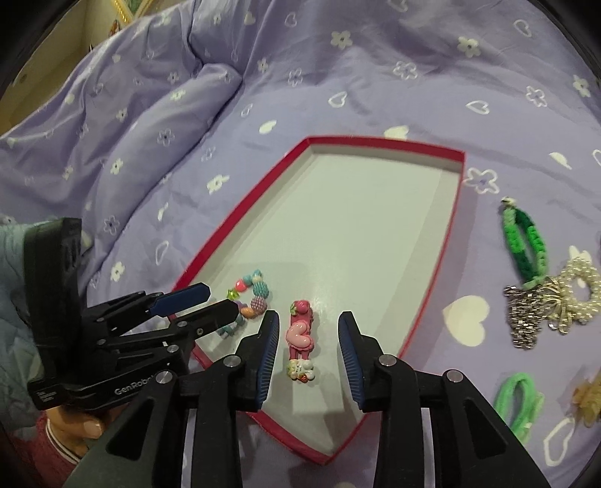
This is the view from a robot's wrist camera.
the pink heart hair clip near x=301, y=340 z distance from camera: 15.5 centimeters
straight-line distance the pink heart hair clip near x=301, y=340 to the spot at pixel x=408, y=259: 10.4 centimeters
the spot at pixel x=408, y=259 depth (from camera): 17.3 centimeters
measured depth of the spot at pixel x=316, y=393: 13.9 centimeters
nearer to lens (the spot at pixel x=304, y=219 / the spot at pixel x=141, y=263): The spot at pixel x=304, y=219
Euclidean the spot at pixel x=316, y=393–the spot at pixel x=304, y=219: 16.9 centimeters
the spot at pixel x=226, y=374 depth value: 7.2 centimeters
